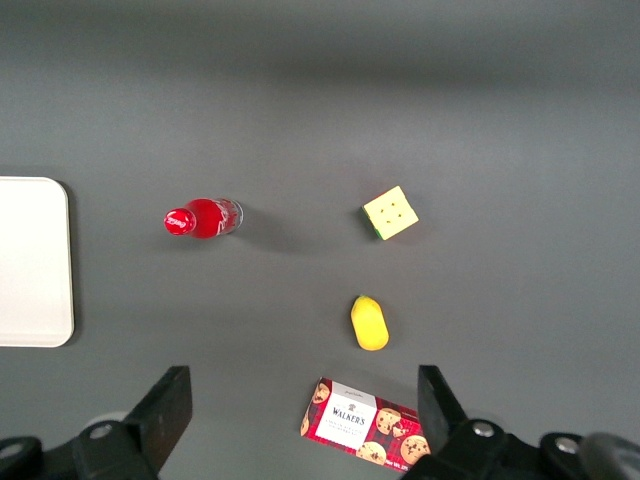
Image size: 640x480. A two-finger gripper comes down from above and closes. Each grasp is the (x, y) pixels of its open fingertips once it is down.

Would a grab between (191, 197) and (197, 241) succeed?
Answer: Yes

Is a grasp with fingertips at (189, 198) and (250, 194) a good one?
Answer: No

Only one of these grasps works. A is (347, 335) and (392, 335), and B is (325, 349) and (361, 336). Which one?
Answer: A

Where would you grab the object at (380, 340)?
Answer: [[347, 327], [388, 315]]

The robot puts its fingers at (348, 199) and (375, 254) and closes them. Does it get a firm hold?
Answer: No

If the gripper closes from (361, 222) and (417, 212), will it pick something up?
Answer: Yes

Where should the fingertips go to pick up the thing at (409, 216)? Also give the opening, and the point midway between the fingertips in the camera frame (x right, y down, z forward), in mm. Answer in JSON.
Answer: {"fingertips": [[364, 226], [410, 199]], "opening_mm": 77, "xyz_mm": [92, -40, 563]}

